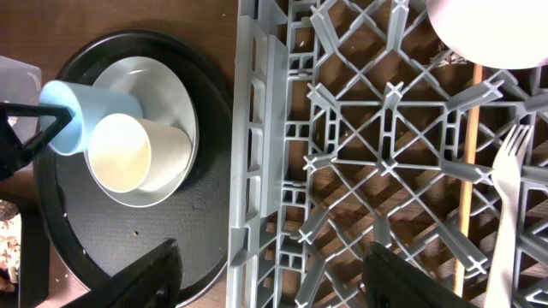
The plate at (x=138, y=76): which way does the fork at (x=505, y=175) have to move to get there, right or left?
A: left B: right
A
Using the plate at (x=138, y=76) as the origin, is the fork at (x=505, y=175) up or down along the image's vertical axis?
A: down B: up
A
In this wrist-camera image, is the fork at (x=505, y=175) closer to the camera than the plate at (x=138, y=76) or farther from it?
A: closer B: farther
A
